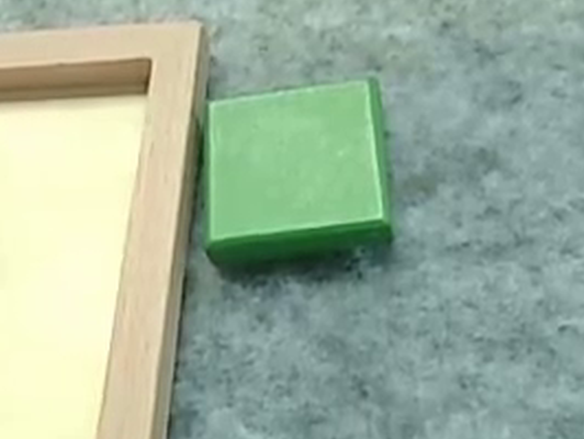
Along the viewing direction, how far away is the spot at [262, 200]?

7.3 inches

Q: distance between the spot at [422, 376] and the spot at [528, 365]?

0.7 inches

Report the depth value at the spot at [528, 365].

6.7 inches

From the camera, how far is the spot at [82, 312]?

7.5 inches

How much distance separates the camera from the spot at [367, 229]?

7.1 inches

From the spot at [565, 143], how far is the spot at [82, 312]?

3.9 inches

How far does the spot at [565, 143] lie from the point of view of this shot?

7.6 inches

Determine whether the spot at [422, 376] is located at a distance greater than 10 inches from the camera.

no

